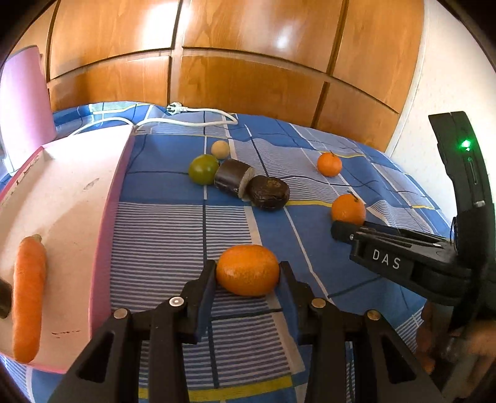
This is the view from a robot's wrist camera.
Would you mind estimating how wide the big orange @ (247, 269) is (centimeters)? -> About 3.7 centimeters
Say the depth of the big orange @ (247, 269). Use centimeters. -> About 10.4 centimeters
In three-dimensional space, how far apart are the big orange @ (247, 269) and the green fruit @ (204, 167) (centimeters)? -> About 11.8 centimeters
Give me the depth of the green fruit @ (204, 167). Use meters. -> About 0.181 meters
